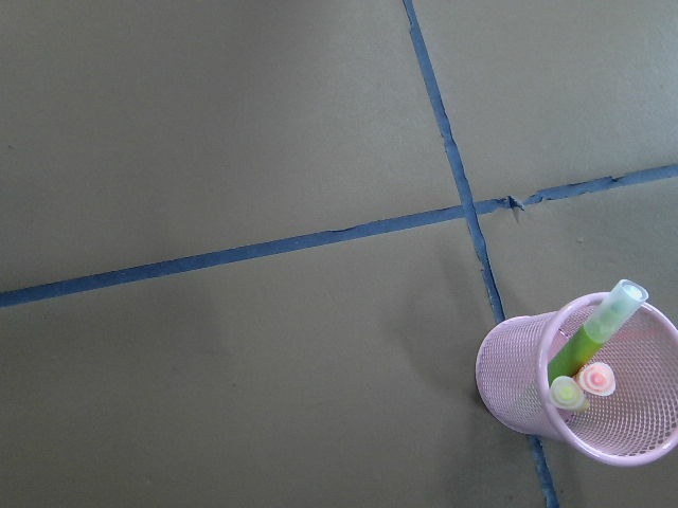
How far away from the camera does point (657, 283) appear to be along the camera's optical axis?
0.383 m

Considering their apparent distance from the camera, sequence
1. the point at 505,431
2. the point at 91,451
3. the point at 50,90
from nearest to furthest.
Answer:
the point at 91,451 → the point at 505,431 → the point at 50,90

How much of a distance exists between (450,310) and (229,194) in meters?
0.184

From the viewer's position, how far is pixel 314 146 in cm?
37.9

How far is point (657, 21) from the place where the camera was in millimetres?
439

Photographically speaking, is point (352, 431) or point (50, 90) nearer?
point (352, 431)

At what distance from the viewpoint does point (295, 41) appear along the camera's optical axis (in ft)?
1.305

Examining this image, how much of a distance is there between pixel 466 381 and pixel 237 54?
1.001ft

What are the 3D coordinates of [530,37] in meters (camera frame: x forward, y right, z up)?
(0.421, 0.163, 0.188)

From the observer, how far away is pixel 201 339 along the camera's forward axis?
13.40 inches

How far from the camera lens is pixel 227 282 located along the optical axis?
1.150 feet

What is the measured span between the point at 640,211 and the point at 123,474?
42.7 cm

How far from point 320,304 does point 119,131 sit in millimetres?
198

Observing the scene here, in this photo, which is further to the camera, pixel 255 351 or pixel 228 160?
pixel 228 160

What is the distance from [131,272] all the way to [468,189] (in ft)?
0.844

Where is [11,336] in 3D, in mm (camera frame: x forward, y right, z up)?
(329, -220, -53)

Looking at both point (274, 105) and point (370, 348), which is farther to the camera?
point (274, 105)

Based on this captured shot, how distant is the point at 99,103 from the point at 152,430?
242mm

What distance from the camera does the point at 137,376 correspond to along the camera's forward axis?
331 mm

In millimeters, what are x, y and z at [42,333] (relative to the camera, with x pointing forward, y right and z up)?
(331, -200, -52)

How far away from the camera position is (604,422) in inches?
12.23

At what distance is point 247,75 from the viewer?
38.7cm

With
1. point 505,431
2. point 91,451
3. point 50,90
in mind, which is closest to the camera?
point 91,451
